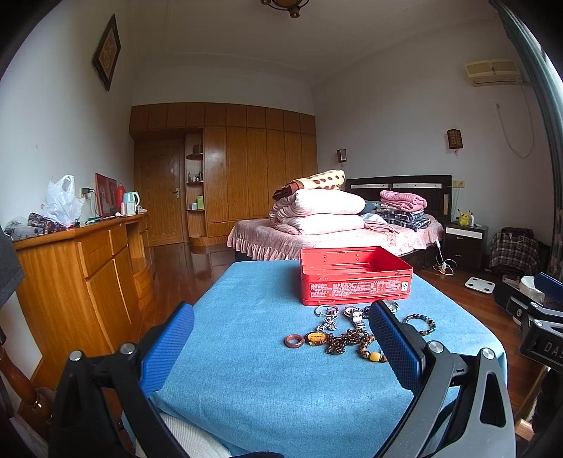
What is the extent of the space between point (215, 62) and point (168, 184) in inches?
98.55

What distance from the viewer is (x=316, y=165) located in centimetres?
426.7

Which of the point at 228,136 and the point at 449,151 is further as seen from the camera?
the point at 228,136

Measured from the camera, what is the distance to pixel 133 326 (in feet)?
3.211

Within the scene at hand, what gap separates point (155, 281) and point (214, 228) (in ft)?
5.744

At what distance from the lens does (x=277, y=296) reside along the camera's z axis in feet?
1.563

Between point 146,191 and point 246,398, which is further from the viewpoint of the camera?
point 146,191

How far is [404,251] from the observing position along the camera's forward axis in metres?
1.636

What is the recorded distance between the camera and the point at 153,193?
343.3 centimetres

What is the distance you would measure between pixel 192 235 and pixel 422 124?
13.351 ft

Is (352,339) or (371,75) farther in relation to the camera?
(371,75)

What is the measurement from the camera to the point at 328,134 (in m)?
3.843

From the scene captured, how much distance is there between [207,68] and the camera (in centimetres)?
294.2

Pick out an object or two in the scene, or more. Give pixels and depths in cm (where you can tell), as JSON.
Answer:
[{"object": "amber pendant", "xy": [316, 338], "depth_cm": 30.7}, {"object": "blue-clothed table", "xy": [267, 381], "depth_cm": 23.0}, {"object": "brown ring", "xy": [293, 341]}, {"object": "wooden dresser", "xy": [81, 268]}, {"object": "multicolour bead bracelet", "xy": [421, 322]}]

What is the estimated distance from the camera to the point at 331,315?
1.234 feet

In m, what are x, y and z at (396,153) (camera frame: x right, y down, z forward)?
(1.658, -1.250, 2.612)

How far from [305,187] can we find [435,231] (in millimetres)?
1582

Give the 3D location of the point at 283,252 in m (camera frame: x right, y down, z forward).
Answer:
(0.011, 0.089, 1.511)
